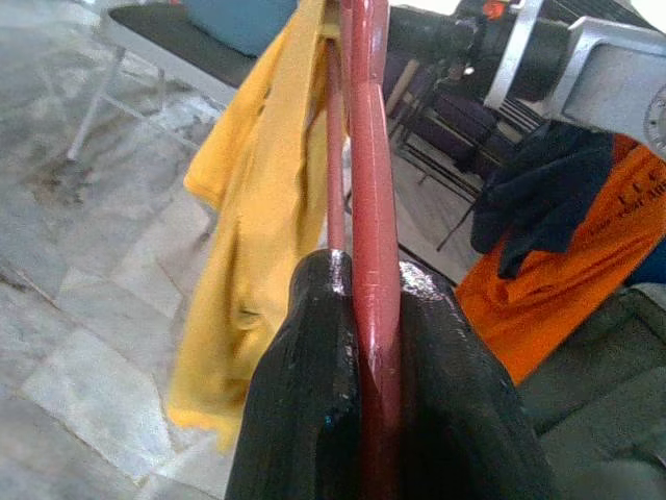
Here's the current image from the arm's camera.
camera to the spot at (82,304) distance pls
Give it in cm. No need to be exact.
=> 83 cm
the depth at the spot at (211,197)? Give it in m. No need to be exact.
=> 0.32 m
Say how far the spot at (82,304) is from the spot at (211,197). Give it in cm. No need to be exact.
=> 67 cm
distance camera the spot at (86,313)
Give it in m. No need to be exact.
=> 0.83 m
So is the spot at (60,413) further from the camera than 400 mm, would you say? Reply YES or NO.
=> YES
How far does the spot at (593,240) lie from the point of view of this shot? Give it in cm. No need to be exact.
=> 72 cm
